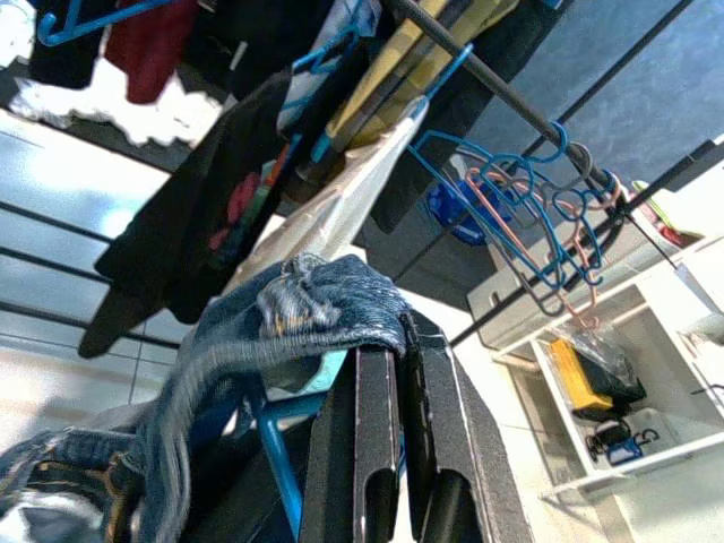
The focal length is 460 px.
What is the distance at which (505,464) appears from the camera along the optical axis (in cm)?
7.2

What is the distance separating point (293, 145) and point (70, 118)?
3.144 ft

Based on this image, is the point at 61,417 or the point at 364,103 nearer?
the point at 364,103

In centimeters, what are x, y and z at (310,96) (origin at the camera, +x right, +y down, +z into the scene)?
(-6.6, -20.6, 54.6)

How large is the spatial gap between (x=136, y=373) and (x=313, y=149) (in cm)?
63.6

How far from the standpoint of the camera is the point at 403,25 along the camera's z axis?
512mm

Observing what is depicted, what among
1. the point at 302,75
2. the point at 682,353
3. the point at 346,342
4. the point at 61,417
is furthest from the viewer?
the point at 682,353

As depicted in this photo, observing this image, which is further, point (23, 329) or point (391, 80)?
point (23, 329)

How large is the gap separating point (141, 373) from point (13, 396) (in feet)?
0.697

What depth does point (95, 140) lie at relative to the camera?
1.202 m

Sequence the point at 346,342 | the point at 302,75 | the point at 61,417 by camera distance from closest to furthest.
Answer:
the point at 346,342 → the point at 302,75 → the point at 61,417

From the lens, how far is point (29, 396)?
2.678 ft

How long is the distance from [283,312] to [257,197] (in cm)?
55.9

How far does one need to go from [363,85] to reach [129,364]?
0.747m

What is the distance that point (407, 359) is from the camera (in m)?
0.087

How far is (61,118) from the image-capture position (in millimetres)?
1180

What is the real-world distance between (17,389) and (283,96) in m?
0.729

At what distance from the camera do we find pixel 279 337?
99 millimetres

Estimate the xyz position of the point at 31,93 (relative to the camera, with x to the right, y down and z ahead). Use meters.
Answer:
(-0.844, -0.446, 1.155)

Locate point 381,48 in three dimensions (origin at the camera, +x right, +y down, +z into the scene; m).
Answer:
(0.018, -0.258, 0.534)

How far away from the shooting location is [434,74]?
0.550 metres

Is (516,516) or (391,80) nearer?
(516,516)

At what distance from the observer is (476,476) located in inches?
2.62
